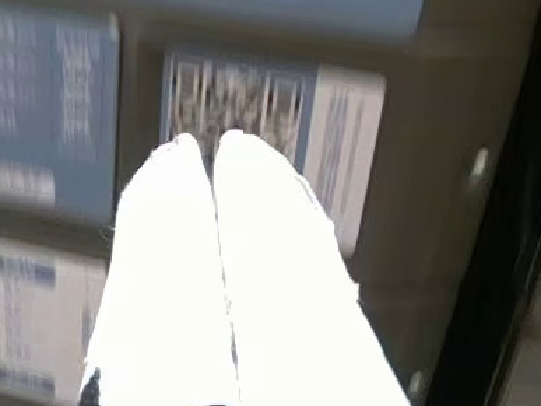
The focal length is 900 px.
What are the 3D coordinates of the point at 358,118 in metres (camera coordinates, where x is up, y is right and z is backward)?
(0.038, 0.037, -0.413)

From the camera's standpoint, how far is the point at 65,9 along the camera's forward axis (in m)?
0.405

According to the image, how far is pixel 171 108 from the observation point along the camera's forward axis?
42.3cm

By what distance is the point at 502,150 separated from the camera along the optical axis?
44.2 centimetres

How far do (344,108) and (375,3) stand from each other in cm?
4.9

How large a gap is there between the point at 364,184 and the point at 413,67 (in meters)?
0.060

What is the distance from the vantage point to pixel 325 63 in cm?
40.3

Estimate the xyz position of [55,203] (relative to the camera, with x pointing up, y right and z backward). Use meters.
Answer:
(0.000, -0.112, -0.459)

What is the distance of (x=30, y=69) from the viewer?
1.390ft

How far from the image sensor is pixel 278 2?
15.38 inches

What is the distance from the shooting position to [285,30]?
0.397 meters

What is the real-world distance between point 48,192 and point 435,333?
0.214m

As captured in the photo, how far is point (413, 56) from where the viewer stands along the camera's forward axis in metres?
0.397

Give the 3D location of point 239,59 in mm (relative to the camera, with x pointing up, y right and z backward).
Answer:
(64, -15, -407)

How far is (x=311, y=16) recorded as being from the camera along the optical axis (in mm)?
392
